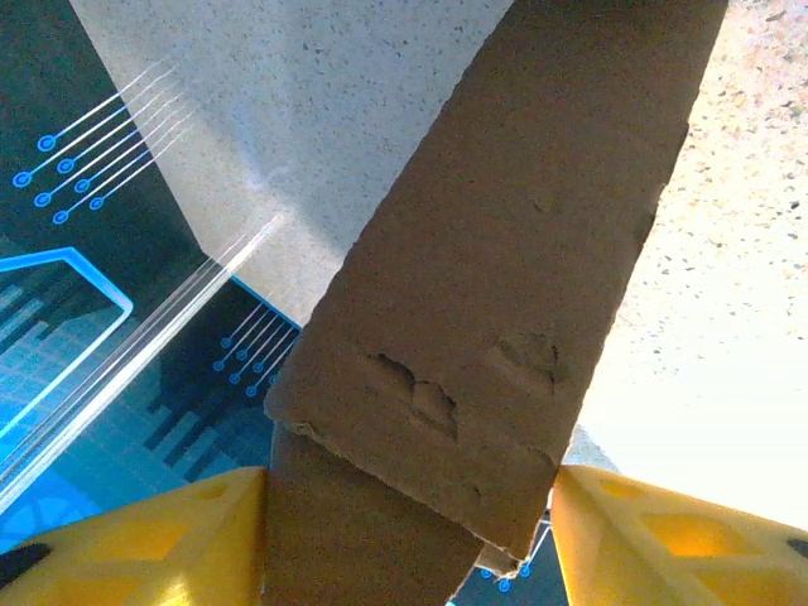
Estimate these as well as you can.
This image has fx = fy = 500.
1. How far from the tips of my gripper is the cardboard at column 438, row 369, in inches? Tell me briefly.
Straight-line range from the fingertips to the cardboard at column 438, row 369: 1.0 in.
